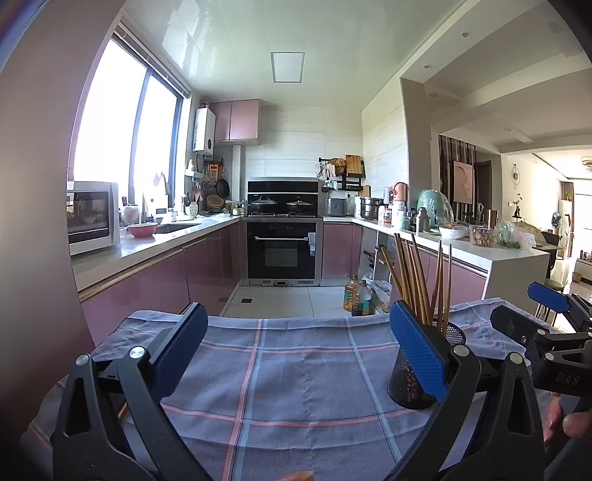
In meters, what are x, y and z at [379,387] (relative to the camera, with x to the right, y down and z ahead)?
(0.110, 0.201, 0.247)

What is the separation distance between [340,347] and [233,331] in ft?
0.63

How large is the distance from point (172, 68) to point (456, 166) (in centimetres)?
401.8

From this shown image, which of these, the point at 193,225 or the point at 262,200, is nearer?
the point at 193,225

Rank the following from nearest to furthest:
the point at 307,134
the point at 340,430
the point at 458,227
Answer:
1. the point at 340,430
2. the point at 458,227
3. the point at 307,134

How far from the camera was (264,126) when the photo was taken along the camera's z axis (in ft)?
8.91

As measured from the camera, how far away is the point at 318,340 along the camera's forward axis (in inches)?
14.31

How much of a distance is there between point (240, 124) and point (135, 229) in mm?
2047

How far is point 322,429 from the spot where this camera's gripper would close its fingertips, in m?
0.18

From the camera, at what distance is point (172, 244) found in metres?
0.91

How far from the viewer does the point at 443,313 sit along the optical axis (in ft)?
0.81

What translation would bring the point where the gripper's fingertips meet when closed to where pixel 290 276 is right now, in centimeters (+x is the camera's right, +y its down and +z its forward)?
(-8.7, 37.7, 235.4)

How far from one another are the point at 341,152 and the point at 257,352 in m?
2.89

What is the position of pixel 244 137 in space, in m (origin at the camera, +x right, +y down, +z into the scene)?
(-0.640, -1.207, 2.473)

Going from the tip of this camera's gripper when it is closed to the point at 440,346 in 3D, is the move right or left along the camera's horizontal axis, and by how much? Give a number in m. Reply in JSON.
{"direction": "right", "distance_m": 0.056}

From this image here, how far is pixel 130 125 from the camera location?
1206 millimetres

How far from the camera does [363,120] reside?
2677 mm

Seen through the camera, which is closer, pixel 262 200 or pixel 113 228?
pixel 113 228

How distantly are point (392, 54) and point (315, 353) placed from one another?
7.002 ft

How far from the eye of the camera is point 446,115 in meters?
2.29

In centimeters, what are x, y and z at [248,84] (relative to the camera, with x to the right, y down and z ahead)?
(-53.5, -167.2, 201.8)

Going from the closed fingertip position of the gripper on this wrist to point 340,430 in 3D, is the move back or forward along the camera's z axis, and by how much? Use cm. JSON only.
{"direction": "forward", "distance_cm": 5.1}

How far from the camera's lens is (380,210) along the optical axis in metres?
1.98

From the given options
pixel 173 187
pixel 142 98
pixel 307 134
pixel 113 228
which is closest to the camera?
pixel 113 228

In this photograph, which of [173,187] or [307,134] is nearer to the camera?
[173,187]

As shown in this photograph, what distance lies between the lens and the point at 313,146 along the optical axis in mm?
2790

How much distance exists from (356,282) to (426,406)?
1.72 meters
